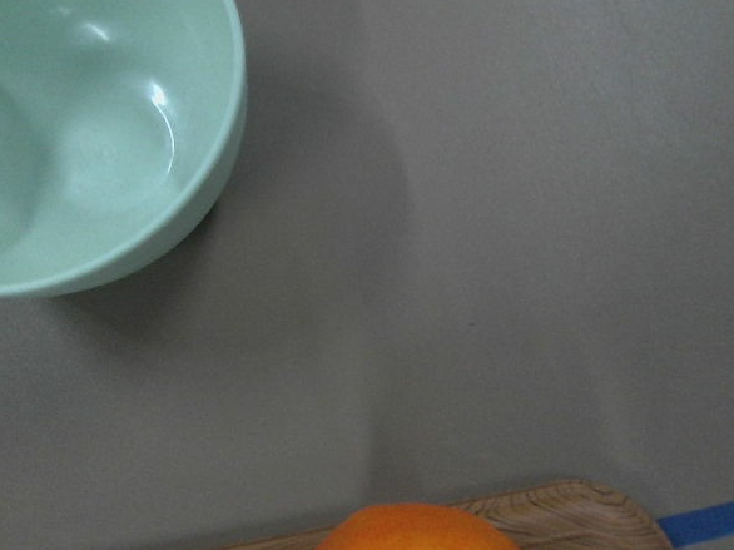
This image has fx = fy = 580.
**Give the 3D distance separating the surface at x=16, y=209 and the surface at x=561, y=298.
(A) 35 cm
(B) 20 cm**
(B) 20 cm

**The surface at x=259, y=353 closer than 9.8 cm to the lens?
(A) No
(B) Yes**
(A) No

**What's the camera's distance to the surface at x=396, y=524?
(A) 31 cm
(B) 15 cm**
(B) 15 cm

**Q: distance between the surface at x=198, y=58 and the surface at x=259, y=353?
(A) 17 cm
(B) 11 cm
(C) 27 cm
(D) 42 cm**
(B) 11 cm

